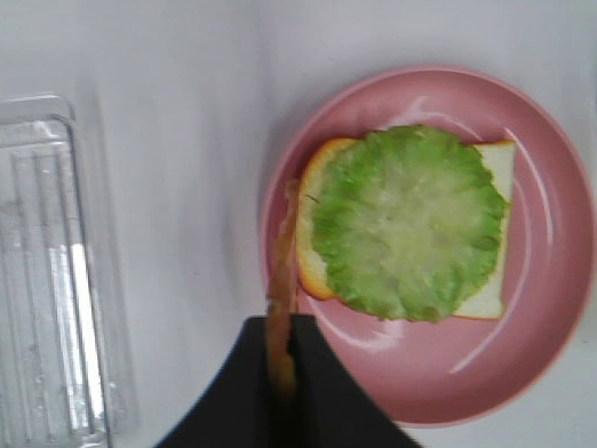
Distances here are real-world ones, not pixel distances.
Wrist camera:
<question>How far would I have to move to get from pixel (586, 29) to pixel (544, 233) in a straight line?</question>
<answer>140 millimeters</answer>
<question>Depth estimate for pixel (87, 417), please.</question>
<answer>315 millimeters</answer>
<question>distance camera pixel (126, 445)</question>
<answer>321 millimeters</answer>
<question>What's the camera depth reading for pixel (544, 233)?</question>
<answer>364 millimeters</answer>
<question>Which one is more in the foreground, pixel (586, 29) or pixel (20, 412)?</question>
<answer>pixel (20, 412)</answer>
